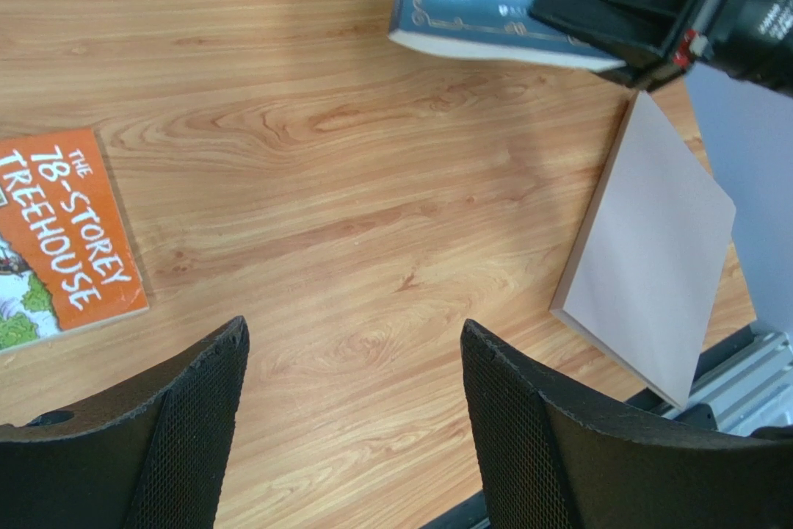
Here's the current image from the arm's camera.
With the gripper as reference, the orange book @ <56, 232> sits to the left.
The approach depth from the fingertips to the orange book @ <56, 232> is about 12.8 cm.
